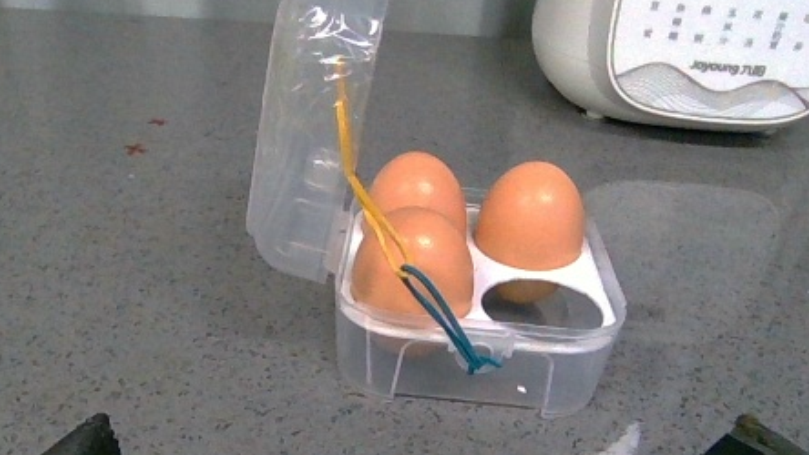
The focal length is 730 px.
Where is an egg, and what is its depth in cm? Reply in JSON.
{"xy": [416, 179], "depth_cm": 26.8}
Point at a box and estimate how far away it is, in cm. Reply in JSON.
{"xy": [551, 346], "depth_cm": 23.1}
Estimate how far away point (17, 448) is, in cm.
22.5
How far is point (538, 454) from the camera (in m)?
0.235
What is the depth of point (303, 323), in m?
0.289
